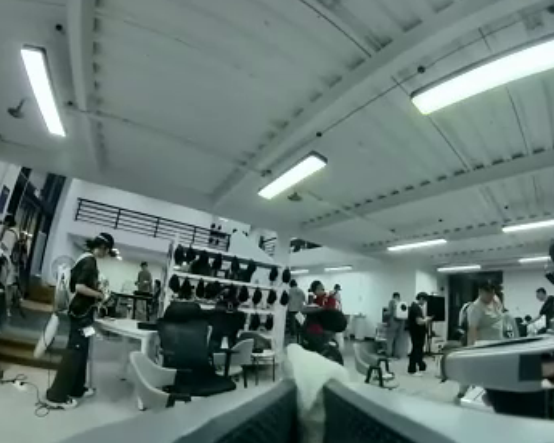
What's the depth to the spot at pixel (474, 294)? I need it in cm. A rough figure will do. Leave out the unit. 375
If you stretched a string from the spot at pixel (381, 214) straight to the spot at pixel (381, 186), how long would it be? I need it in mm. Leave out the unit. 839
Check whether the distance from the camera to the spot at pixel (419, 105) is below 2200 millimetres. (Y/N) Y
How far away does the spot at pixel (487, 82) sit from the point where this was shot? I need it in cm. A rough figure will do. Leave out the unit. 108
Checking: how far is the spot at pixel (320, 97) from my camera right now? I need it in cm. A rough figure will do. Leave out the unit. 196
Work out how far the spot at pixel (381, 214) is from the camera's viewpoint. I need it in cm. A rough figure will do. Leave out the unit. 389
